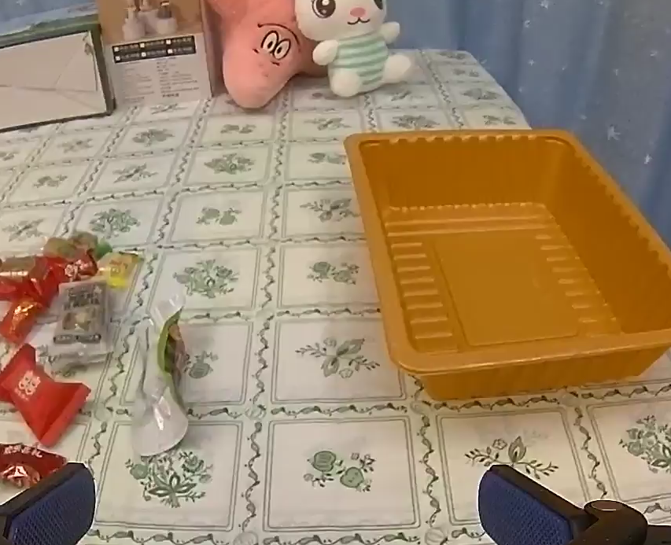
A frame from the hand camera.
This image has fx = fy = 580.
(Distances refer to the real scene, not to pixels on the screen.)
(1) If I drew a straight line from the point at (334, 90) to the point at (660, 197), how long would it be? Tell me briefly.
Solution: Approximately 0.697 m.
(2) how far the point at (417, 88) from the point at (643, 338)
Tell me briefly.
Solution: roughly 0.527 m
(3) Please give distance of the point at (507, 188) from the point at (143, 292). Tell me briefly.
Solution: approx 0.334 m
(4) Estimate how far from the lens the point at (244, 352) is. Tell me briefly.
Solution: Depth: 0.398 m.
